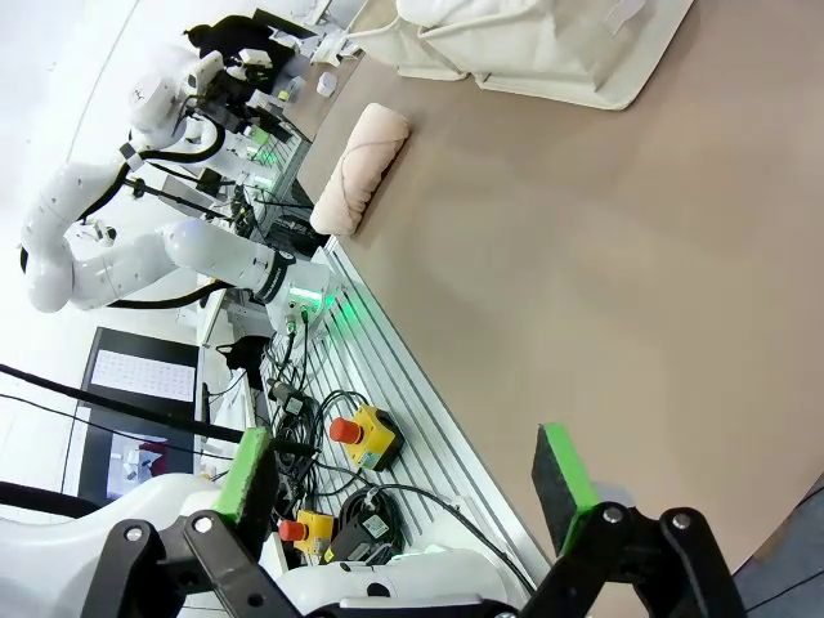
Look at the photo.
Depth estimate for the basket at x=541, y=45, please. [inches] 13.5 in
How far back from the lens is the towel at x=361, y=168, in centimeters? 67.4 cm
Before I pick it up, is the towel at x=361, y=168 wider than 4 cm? yes
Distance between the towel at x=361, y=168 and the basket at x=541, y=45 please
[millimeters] 380 mm
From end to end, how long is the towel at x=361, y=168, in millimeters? 219 mm
